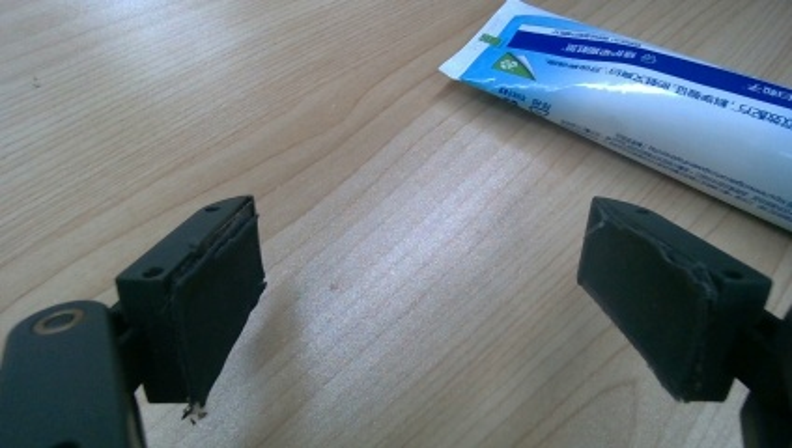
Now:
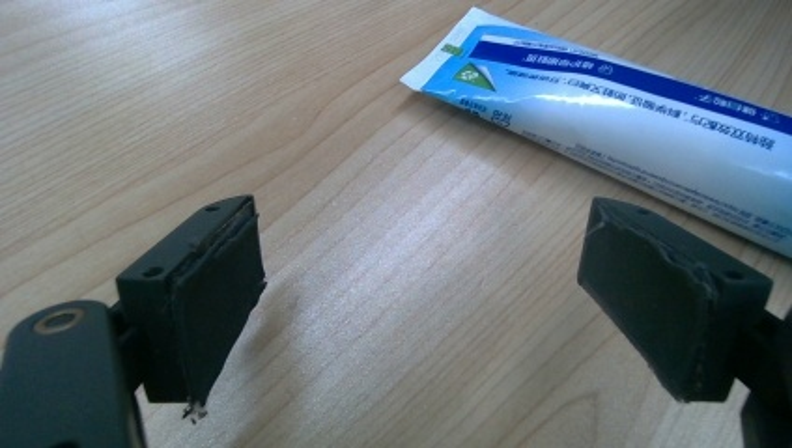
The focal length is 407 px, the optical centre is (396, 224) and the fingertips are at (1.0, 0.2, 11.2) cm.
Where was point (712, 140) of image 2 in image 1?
[760, 130]
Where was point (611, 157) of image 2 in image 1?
[652, 147]
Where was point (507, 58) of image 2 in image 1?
[546, 48]
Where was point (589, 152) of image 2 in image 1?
[629, 142]
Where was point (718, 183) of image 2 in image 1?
[765, 174]
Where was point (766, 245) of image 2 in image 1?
out of view
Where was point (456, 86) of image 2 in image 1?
[495, 75]
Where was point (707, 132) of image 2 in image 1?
[755, 121]
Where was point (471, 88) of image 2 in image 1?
[510, 77]
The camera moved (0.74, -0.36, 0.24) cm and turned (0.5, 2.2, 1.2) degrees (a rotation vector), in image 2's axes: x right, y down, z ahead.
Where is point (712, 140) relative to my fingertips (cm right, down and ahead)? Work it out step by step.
Same point in image 1: (760, 130)
Lens distortion: small
With the camera's turn undone = (760, 130) rotated by (-0.5, -2.2, -1.2) degrees = (730, 130)
Disparity in x = 730 − 712 = 18 px
Pixels from centre = 730 − 396 = 334 px
Depth = (focal length × move right − pixels from centre × move ahead) / disparity = (407 × 0.74 − 334 × 0.24) / 18 = (301.18 − 80.16) / 18 = 221.02 / 18 = 12.3 cm
Right of the camera ≈ 9.7 cm
Down from the camera ≈ -2.6 cm
Offset = (right, down, depth) − fingertips = (9.7, -2.6, 12.3) − (1.0, 0.2, 11.2) = (8.7, -2.8, 1.1) cm
Is that point where the fingertips would close? no
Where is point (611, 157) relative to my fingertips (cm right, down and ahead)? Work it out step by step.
Same point in image 1: (652, 147)
Lens distortion: small
With the camera's turn undone = (652, 147) rotated by (-0.5, -2.2, -1.2) degrees = (629, 147)
Disparity in x = 629 − 611 = 18 px
Pixels from centre = 629 − 396 = 233 px
Depth = (focal length × move right − pixels from centre × move ahead) / disparity = (407 × 0.74 − 233 × 0.24) / 18 = (301.18 − 55.92) / 18 = 245.26 / 18 = 13.6 cm
Right of the camera = (x − centre x) × depth / focal length = (611 − 396) × 13.6 / 407 = 7.2 cm
Down from the camera = (y − centre y) × depth / focal length = (157 − 224) × 13.6 / 407 = -2.2 cm
Offset = (right, down, depth) − fingertips = (7.2, -2.2, 13.6) − (1.0, 0.2, 11.2) = (6.2, -2.4, 2.4) cm
Is that point where the fingertips would close? no
